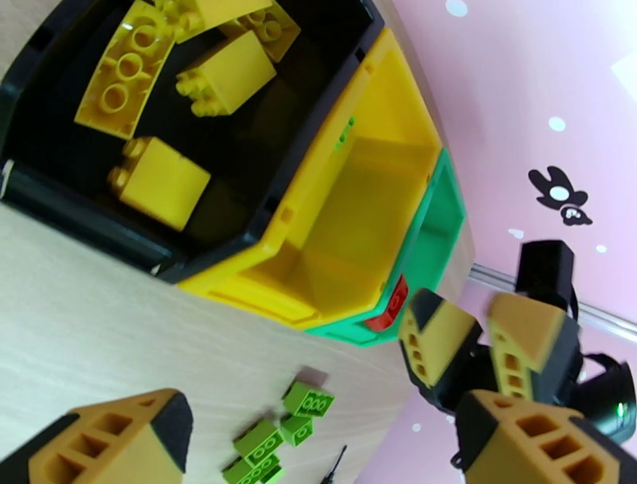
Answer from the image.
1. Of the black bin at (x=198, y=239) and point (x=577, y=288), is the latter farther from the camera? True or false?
True
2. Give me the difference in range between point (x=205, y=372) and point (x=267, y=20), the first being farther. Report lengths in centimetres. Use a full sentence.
The depth of point (x=205, y=372) minus the depth of point (x=267, y=20) comes out to 6.8 cm.
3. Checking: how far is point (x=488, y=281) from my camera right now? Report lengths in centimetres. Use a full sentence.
The image puts point (x=488, y=281) at a depth of 77.9 cm.
